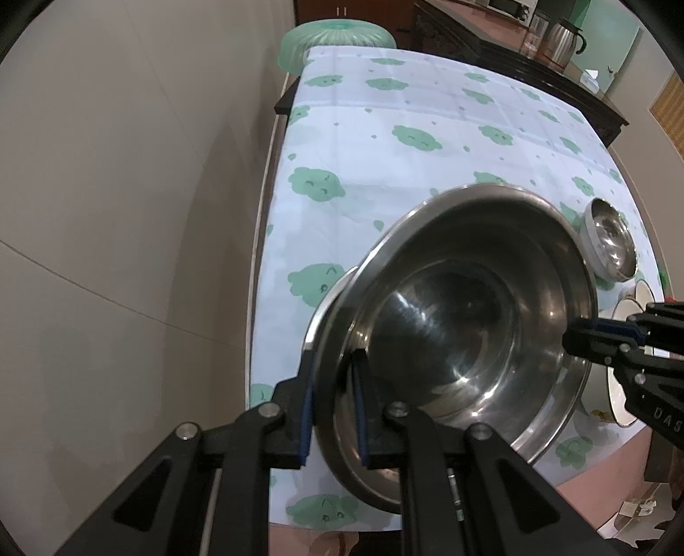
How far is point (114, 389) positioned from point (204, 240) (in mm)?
408

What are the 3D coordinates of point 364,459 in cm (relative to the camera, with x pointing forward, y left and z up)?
(6.4, -0.7, -5.1)

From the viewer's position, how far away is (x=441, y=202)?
0.311ft

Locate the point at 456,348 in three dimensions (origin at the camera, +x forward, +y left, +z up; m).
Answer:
(0.158, -0.073, -0.044)

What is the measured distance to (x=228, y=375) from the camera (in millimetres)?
682

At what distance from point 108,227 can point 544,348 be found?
503 mm

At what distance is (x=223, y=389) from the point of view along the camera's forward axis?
63.8 cm

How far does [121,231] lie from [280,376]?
0.33m

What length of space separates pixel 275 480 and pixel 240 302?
27.08 inches

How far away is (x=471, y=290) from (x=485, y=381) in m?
0.07

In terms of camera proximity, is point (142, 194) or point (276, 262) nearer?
point (276, 262)

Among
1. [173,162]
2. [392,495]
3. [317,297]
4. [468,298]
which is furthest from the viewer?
[173,162]

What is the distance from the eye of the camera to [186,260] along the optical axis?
0.51 metres

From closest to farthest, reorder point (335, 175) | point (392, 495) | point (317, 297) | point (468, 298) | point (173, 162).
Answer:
point (392, 495), point (468, 298), point (317, 297), point (335, 175), point (173, 162)

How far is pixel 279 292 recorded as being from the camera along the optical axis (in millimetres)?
255

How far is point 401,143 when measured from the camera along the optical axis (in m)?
0.33

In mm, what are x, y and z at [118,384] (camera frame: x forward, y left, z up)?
(272, 327, -152)

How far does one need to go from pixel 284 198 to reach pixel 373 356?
213 millimetres

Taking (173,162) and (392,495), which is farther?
(173,162)

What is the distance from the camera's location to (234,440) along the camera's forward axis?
60 millimetres

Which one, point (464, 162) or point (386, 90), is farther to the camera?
point (386, 90)

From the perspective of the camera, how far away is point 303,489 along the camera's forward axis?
0.19m

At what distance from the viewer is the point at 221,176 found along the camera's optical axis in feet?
2.20
